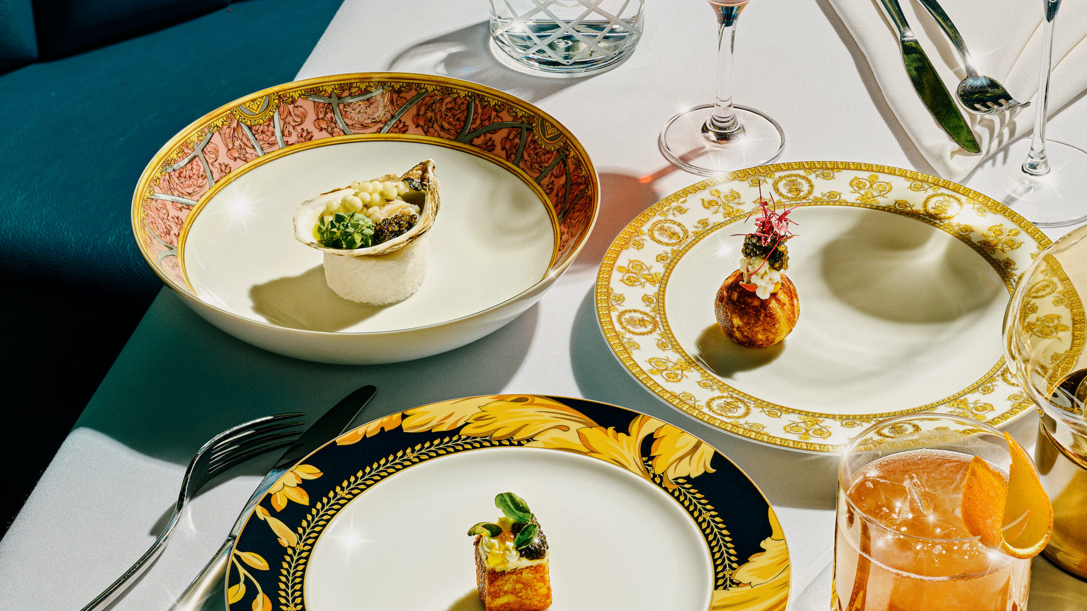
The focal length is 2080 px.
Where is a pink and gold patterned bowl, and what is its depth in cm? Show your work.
Pixel: (340, 145)
Edge pixels: (133, 226), (596, 199)
Size in the image = √((596 − 133)² + (226 − 199)²) = 464 px
True size ≈ 22.2 cm
Depth = focal length × true size ÷ size in the image = 2080 × 22.2 ÷ 464 = 99.5 cm
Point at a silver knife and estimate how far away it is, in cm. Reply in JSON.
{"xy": [199, 586], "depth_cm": 79.5}
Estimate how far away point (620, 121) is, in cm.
109.3
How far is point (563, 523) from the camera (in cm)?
81.7
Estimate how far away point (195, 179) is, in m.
1.004
